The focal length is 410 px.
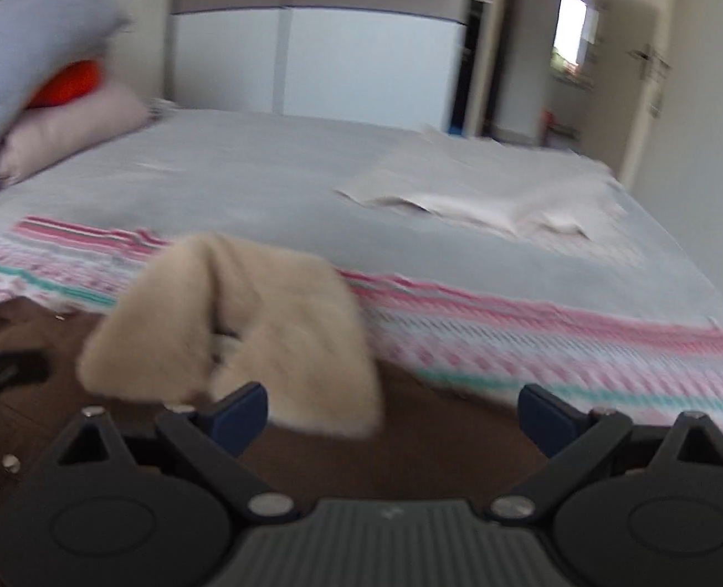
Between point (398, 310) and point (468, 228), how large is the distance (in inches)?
9.67

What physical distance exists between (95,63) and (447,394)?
1.242m

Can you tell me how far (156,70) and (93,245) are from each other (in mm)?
1836

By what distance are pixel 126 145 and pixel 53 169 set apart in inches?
8.54

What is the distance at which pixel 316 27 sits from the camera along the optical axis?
162.1 cm

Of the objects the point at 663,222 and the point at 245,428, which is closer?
the point at 245,428

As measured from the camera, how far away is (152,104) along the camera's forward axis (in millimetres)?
1163

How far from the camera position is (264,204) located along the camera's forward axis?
2.073 ft

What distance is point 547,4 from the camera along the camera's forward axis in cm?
253.7

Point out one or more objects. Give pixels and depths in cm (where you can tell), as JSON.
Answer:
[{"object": "cream fleece collar", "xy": [231, 331], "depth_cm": 33.1}, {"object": "brown garment", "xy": [441, 447], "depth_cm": 25.6}, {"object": "beige cloth", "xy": [496, 192]}]

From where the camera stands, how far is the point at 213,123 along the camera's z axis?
1.105m

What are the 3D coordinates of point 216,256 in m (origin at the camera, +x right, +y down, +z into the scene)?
(-0.137, -0.035, 0.367)

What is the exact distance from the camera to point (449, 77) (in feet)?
5.446

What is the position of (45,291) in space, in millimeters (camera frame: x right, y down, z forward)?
(-387, -2, 390)

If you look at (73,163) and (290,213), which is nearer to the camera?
(290,213)

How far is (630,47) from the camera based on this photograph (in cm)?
145.6

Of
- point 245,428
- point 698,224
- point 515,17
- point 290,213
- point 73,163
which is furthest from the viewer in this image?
point 515,17

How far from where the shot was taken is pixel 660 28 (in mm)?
1151
